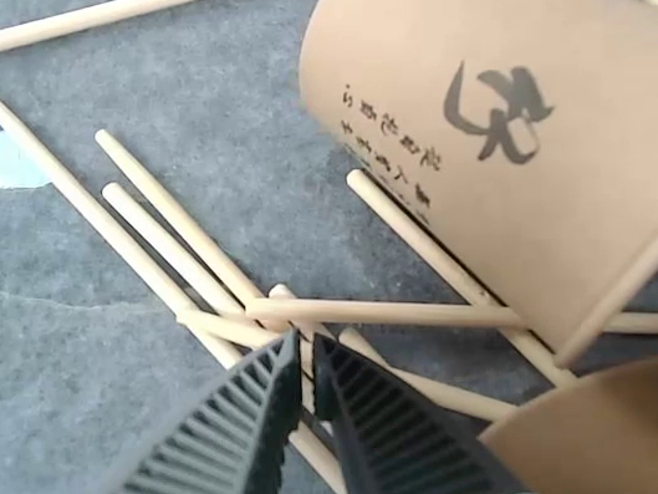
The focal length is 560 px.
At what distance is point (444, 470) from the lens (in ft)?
0.26

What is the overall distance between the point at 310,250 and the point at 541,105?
0.08 meters

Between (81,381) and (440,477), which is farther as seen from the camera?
(81,381)

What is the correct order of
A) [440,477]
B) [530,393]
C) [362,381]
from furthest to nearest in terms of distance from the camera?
[530,393], [362,381], [440,477]

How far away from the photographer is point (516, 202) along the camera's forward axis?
9.3 centimetres

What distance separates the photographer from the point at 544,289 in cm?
9.3

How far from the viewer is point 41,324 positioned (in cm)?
15.1

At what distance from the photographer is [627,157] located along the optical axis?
0.08 metres

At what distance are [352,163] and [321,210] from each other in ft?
0.06

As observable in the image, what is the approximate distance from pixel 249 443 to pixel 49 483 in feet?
0.27

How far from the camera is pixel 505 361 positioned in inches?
5.70

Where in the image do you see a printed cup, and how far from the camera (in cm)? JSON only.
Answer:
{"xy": [528, 123], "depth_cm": 9.0}

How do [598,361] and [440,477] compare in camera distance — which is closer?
[440,477]

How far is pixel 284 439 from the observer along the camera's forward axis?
0.10 metres

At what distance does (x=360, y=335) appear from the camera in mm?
147

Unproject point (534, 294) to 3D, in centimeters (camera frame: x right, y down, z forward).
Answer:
(3.5, 0.8, 9.6)

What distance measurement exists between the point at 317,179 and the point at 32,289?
0.272 feet

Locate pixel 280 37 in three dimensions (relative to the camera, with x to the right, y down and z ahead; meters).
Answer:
(-0.015, -0.064, 0.174)
